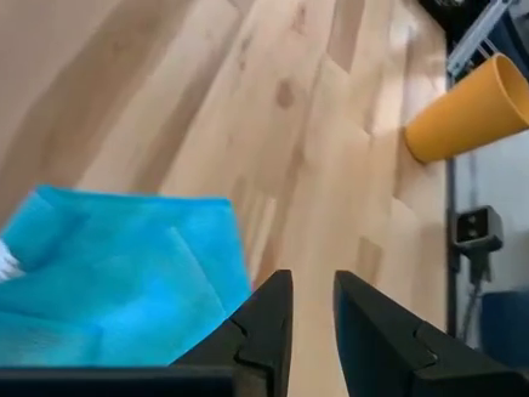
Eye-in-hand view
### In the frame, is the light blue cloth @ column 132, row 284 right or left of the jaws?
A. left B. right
A

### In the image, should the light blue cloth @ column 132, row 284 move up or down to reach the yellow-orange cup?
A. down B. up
B

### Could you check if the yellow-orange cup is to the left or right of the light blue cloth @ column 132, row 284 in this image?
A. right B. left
A

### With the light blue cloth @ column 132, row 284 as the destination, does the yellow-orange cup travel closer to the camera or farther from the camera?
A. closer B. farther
A

